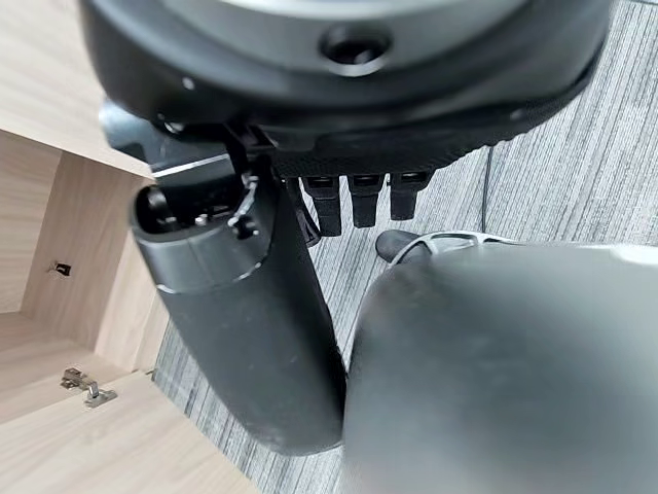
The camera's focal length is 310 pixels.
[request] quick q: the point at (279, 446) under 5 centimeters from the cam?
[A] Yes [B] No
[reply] B
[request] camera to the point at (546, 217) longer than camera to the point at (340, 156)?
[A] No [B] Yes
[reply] B
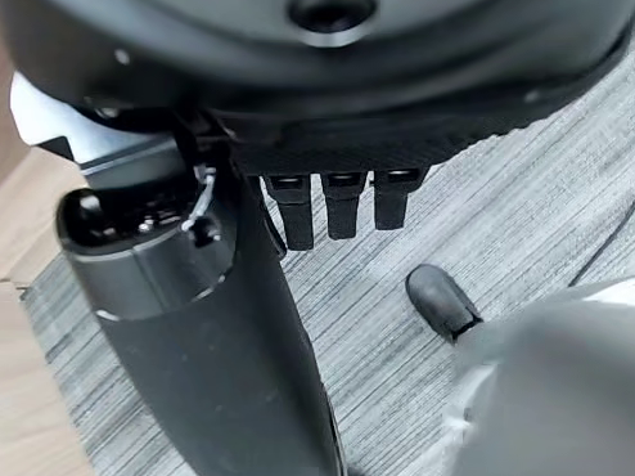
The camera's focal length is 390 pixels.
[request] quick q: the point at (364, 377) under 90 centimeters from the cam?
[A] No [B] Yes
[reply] B
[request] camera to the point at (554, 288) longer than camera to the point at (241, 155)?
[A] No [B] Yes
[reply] B
